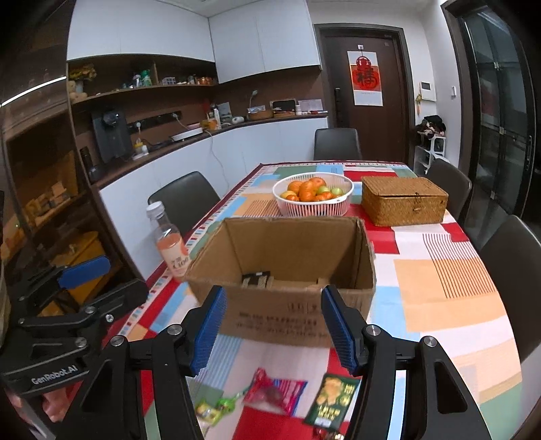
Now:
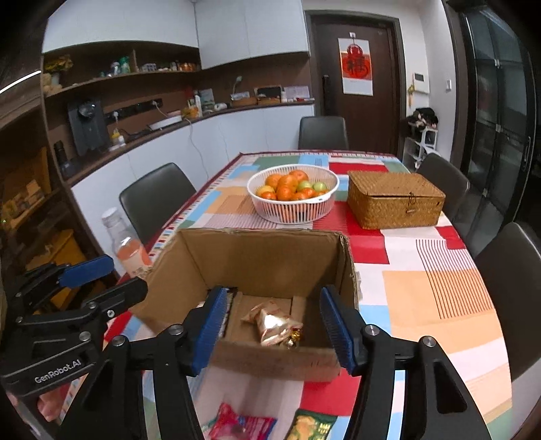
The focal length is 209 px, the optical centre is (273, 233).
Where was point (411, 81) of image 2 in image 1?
[418, 90]
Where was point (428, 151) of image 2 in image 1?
[436, 158]
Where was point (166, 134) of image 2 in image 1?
[188, 145]
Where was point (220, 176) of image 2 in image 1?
[244, 184]
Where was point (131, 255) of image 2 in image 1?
[170, 245]
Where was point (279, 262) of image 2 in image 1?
[308, 245]
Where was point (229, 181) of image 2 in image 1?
[252, 188]
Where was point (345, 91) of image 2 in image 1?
[356, 103]
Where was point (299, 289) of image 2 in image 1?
[322, 271]
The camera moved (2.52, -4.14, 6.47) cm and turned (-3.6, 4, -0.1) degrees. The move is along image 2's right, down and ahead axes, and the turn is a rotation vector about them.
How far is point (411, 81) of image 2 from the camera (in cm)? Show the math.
Match in image 1: (418, 90)
Lens distortion: too large to triangulate
Estimated depth ≈ 131.8 cm
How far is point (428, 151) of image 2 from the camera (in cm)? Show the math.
Match in image 1: (436, 158)
Lens distortion: too large to triangulate
Estimated depth ≈ 141.2 cm
